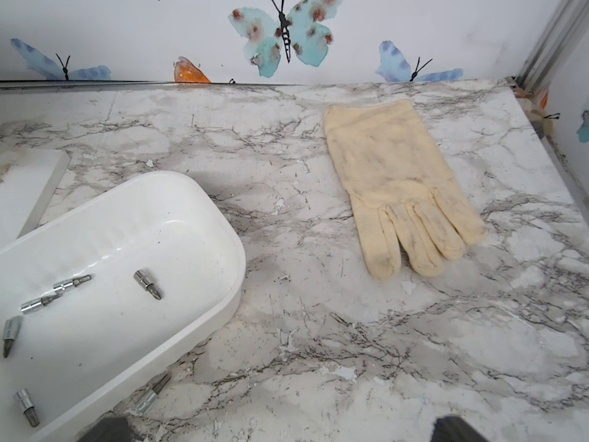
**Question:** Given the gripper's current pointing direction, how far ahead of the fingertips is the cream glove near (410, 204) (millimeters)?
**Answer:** about 296 millimeters

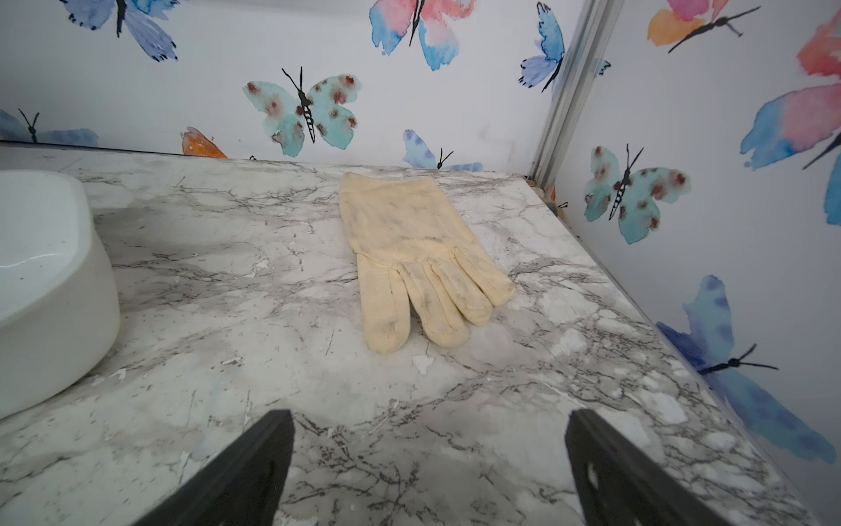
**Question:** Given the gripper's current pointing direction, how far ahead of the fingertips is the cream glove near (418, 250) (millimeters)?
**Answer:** about 197 millimeters

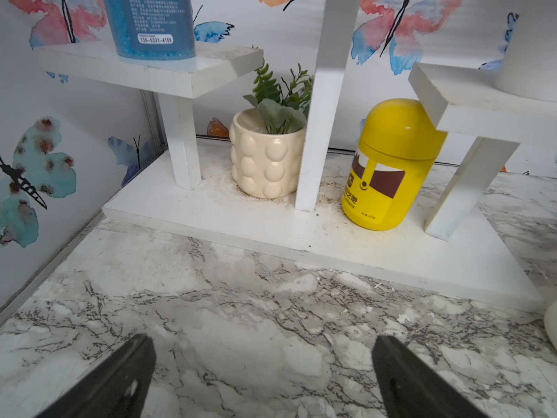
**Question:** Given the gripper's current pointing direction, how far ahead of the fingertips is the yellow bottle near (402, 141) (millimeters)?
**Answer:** about 149 millimeters

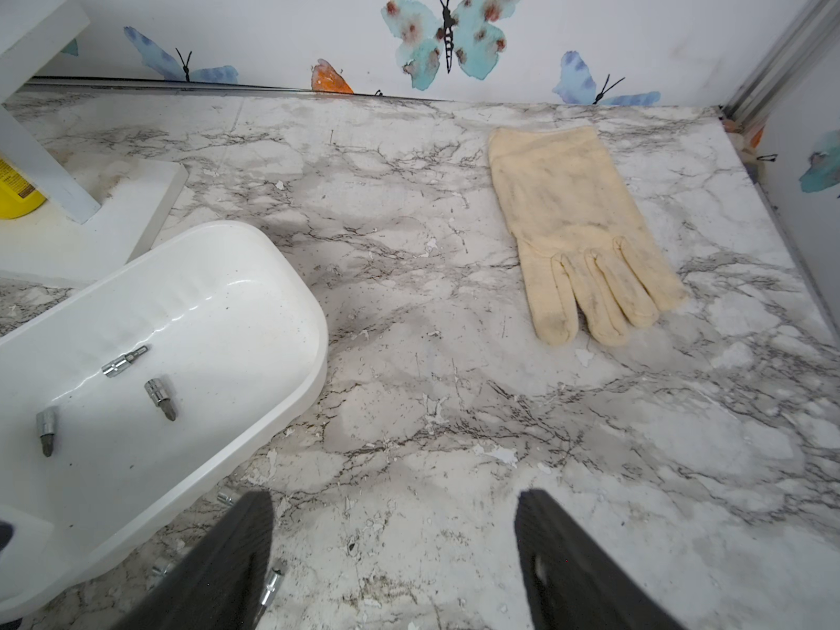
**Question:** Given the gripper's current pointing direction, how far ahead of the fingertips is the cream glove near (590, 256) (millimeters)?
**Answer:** about 253 millimeters

